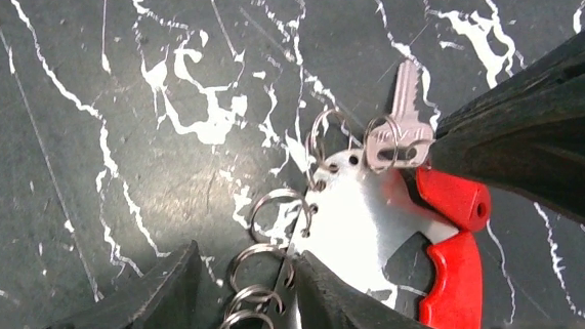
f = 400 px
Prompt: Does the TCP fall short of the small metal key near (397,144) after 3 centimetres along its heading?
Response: Yes

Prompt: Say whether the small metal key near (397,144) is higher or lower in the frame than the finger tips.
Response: Higher

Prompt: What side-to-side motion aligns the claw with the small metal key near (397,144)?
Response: 6.1 centimetres to the right

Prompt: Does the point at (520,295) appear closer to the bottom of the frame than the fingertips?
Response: Yes

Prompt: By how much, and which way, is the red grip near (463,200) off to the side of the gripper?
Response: 8.9 centimetres to the right

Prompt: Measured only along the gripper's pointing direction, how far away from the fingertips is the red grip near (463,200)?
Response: Approx. 2.7 centimetres

